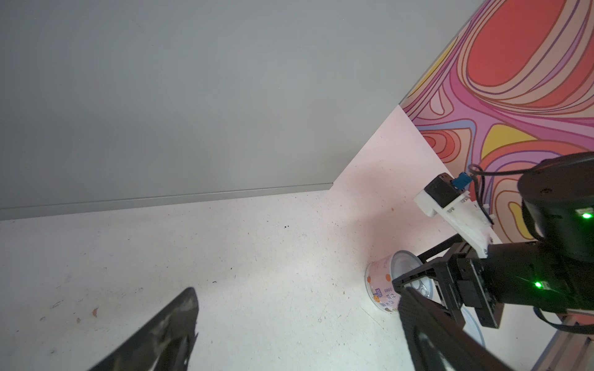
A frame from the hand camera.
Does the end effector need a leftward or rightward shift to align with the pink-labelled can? right
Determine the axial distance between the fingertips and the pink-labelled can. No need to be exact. 0.16 meters
